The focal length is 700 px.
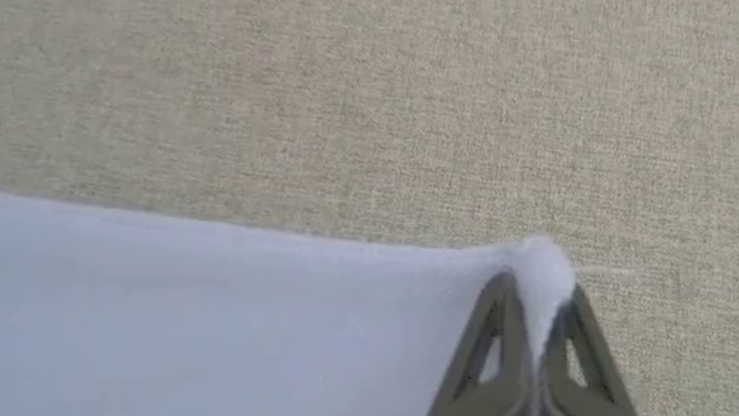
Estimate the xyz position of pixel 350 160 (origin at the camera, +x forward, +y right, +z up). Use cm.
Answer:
(21.9, -0.5, 1.4)

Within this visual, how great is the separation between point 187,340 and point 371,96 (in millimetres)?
96

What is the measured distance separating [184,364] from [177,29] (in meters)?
0.13

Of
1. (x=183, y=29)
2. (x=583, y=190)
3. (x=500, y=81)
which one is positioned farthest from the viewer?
(x=183, y=29)

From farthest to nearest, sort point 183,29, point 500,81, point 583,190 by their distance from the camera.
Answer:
1. point 183,29
2. point 500,81
3. point 583,190

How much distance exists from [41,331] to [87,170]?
2.39 inches

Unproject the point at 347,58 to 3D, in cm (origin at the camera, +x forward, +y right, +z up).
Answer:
(23.7, -0.6, 4.9)

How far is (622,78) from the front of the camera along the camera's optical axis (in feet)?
0.72

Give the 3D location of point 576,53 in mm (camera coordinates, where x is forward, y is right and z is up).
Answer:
(226, 69, 52)

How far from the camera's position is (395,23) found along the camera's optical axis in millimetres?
242

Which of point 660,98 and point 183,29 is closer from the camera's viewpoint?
point 660,98

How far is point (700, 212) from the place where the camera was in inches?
7.65

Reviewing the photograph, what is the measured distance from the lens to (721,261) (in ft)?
0.61

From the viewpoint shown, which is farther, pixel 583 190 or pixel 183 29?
pixel 183 29

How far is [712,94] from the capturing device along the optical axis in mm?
212

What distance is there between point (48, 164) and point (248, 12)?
80 millimetres

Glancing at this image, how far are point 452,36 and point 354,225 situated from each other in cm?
7.5

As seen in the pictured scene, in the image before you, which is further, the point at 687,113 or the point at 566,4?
the point at 566,4

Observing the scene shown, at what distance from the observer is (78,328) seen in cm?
18.5

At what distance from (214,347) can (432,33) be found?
127mm

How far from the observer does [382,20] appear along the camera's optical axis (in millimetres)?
243

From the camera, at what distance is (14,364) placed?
7.26 inches

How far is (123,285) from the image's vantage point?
18.7 cm
